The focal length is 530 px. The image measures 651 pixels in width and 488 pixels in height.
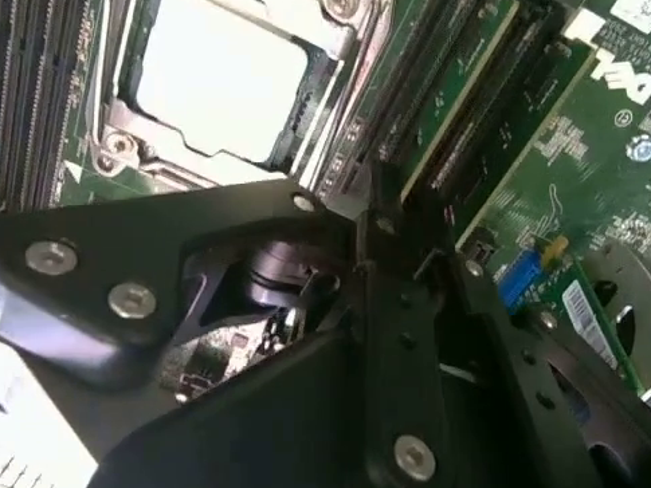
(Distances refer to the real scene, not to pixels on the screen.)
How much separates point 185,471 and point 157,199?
0.169 ft

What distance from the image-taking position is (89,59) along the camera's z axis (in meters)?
0.16

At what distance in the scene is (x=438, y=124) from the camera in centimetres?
15.0

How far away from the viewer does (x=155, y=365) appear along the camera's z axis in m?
0.07

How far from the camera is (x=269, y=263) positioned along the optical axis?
114 millimetres

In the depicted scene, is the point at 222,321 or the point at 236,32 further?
the point at 236,32

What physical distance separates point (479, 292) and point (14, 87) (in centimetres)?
15.3

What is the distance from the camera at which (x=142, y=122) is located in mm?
164

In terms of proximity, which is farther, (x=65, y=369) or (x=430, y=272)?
(x=430, y=272)

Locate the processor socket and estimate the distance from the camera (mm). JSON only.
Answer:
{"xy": [218, 71], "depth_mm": 151}

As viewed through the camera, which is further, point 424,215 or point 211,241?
point 424,215

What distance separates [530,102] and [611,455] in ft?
0.27

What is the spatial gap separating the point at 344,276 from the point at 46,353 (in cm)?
6.6

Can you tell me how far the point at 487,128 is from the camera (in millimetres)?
151

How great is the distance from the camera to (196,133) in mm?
164

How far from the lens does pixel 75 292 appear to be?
0.07m

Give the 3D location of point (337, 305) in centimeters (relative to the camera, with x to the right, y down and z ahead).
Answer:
(0.3, 1.2, 10.9)

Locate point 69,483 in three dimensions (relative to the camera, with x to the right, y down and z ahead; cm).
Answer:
(-3.3, 3.1, 7.1)
